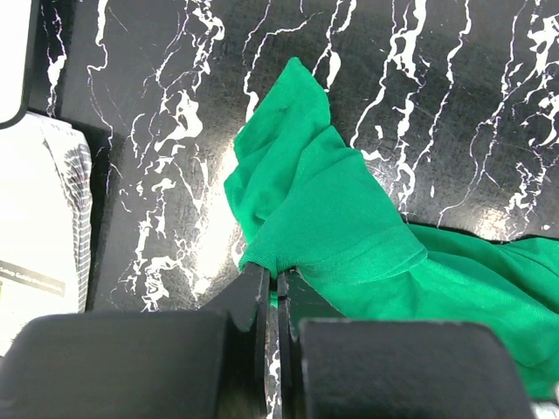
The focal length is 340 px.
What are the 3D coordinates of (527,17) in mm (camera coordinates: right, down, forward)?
(187, -148, 256)

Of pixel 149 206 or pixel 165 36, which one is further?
pixel 149 206

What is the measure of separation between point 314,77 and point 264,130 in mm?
60

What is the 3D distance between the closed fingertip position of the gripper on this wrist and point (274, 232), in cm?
1.1

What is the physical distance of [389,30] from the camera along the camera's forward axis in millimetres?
267

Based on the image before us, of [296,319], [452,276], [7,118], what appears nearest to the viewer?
[296,319]

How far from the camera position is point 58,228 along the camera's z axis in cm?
30.5

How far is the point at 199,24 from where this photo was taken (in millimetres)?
278

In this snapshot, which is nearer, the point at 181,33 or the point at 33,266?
the point at 181,33

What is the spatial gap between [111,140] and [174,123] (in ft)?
0.204

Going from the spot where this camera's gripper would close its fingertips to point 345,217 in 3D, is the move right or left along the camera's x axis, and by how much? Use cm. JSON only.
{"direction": "right", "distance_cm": 3.5}

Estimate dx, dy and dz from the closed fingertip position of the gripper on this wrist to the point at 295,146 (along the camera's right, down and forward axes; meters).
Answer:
(0.013, -0.070, 0.112)

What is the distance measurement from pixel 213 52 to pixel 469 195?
0.248 metres

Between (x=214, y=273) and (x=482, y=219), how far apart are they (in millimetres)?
248

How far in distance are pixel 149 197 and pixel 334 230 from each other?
214 millimetres

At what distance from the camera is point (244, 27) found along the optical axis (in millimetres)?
276

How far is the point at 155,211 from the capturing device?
31.9 cm

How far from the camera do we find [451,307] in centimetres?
27.2

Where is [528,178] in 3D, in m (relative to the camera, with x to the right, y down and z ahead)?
(0.208, -0.029, 0.282)

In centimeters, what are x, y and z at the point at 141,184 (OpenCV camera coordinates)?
(-12.9, -2.6, 31.5)

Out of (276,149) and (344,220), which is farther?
(276,149)

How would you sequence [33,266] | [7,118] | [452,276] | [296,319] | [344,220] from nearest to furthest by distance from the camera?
1. [296,319]
2. [344,220]
3. [452,276]
4. [7,118]
5. [33,266]

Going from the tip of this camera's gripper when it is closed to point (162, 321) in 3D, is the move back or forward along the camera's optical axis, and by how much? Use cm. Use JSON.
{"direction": "back", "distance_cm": 11.5}

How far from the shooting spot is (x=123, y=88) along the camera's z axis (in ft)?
0.971

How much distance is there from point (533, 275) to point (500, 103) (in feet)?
0.478

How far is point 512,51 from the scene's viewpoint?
0.859 ft

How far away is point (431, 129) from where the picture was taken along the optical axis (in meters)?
0.280
